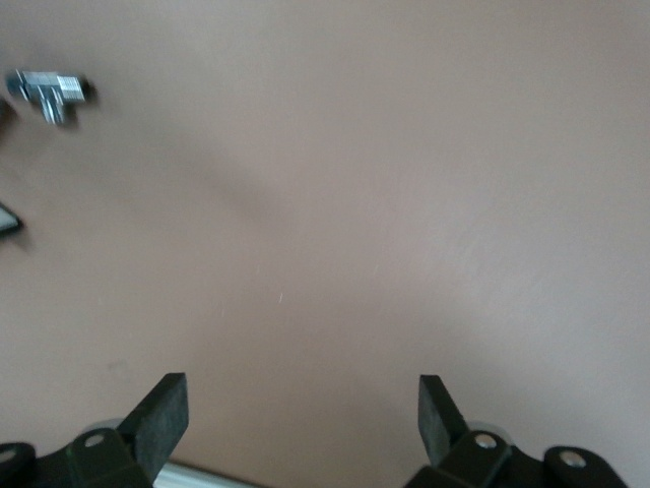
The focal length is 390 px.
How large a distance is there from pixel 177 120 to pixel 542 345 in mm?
420

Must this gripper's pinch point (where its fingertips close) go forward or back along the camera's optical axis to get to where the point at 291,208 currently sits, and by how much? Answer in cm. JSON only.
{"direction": "forward", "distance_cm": 20.3}

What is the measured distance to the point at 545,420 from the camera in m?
0.425

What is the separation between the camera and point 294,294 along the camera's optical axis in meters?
0.385

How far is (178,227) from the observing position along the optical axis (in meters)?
0.368

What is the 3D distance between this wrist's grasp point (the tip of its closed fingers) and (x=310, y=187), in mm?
231

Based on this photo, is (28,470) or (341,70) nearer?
(28,470)

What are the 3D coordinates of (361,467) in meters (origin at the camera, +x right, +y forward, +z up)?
(0.036, 0.433, -0.242)

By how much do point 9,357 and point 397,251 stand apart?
402 millimetres

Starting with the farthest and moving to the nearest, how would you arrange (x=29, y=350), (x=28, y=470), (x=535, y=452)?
(x=535, y=452) → (x=29, y=350) → (x=28, y=470)

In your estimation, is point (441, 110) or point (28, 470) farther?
point (441, 110)

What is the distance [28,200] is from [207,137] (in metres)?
0.177

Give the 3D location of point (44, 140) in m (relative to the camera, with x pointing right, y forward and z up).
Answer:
(-0.254, 0.348, 0.096)

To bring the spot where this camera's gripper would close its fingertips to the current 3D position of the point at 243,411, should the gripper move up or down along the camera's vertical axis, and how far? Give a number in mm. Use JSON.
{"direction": "down", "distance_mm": 109}

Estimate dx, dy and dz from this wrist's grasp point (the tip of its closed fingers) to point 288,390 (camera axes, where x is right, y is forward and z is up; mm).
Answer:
(-31, 244, -86)

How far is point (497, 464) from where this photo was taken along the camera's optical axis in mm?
96

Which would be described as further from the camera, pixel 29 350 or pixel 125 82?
pixel 29 350

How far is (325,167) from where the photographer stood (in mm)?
359

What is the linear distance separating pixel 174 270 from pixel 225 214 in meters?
0.076

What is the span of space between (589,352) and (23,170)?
58.1 cm

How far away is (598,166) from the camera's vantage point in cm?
36.6

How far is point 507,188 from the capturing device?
0.368 metres

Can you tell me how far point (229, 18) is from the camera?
33.0cm

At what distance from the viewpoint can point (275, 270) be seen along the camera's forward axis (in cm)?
38.0

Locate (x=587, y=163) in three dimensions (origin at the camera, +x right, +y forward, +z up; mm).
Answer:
(243, 365, 80)

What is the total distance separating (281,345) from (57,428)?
0.257 m

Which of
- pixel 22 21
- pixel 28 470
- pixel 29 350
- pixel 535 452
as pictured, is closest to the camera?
pixel 28 470
